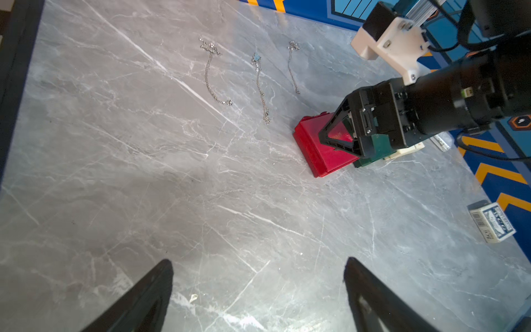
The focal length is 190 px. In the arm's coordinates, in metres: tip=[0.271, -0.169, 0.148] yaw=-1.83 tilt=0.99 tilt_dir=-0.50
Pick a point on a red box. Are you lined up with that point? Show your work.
Red box: pixel (327, 159)
Spot straight below the gripper: (218, 267)
Error right in the image ≈ 0.142 m
Error up in the image ≈ 0.134 m
Image right, in the arm's axes = (cos(yaw), sin(yaw)) = (cos(-1.83), sin(-1.83)) = (-0.256, -0.967)
Image up, in the arm's axes = (-sin(yaw), cos(yaw)) = (0.967, -0.256)
Move = error right · image right + error up · image up = 0.142 · (-0.256, -0.967) + 0.134 · (0.967, -0.256) = (0.093, -0.172) m
Target = tip + move = (0.271, -0.169) + (0.093, -0.172) = (0.364, -0.341) m
Length of the move = √(0.093² + (-0.172)²) = 0.196 m
Lined up (within 0.02 m)? 0.196 ≥ 0.02, so no
